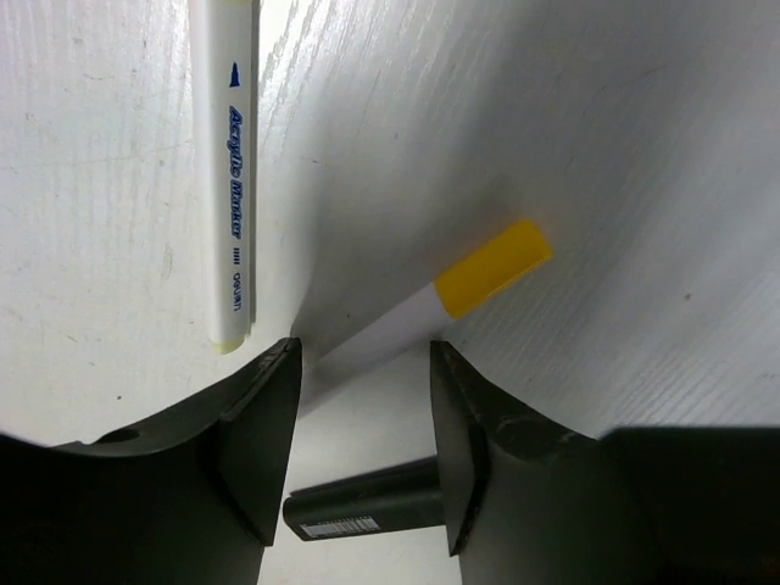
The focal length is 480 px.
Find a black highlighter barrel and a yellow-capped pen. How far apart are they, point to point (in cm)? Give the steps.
Black highlighter barrel: pixel (366, 506), depth ≈ 18.0 cm
Yellow-capped pen: pixel (488, 271), depth ≈ 12.7 cm
Gap across the image ≈ 9.2 cm
Depth gap = 18.0 - 12.7 = 5.3 cm
Total distance = √(gap across the image² + depth gap²) = √(9.2² + 5.3²) = 10.6 cm
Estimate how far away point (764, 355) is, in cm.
14.2
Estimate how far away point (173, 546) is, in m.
0.065
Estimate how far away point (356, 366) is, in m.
0.154
